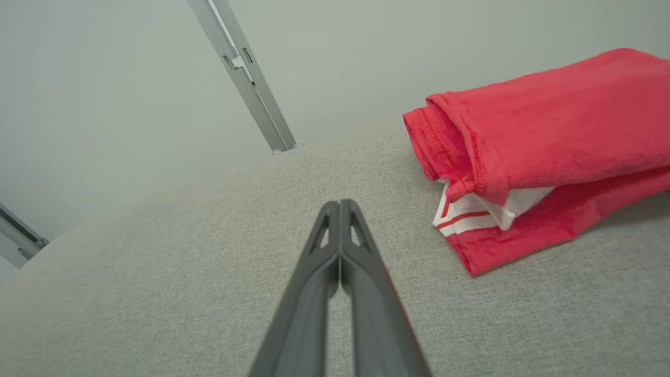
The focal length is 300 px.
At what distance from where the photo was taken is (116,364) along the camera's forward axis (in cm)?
24.7

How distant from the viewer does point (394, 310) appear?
0.211ft

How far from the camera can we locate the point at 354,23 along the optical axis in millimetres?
636

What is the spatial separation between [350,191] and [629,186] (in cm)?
21.2

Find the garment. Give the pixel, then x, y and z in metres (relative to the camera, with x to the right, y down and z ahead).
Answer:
(575, 132), at (0.152, -0.035, 0.186)

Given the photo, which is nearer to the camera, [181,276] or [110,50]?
[181,276]

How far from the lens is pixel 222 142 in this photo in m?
0.820

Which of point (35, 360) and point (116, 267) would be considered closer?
point (35, 360)

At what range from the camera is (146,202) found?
0.523 m

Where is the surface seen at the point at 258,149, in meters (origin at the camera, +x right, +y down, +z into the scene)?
(-0.216, -0.110, 0.832)

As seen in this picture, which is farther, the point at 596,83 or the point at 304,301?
the point at 596,83

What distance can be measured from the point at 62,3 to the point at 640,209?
101.9 centimetres

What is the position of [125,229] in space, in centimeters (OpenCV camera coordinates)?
(-32.5, 6.4, 44.9)

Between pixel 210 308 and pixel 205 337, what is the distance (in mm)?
27

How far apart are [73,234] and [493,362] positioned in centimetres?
70.0

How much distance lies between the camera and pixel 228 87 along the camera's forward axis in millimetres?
731

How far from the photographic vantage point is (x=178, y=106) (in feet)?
2.499

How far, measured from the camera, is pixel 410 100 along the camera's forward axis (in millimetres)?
731
